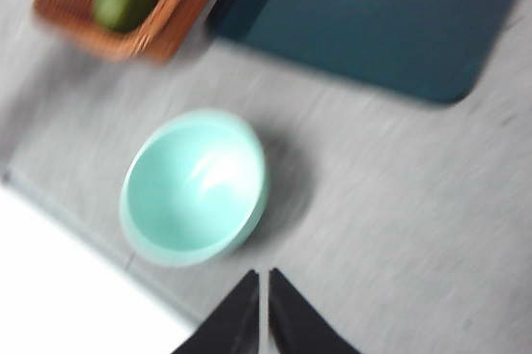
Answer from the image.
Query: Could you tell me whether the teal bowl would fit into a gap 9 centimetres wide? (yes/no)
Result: No.
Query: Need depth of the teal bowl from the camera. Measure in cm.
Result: 38.7 centimetres.
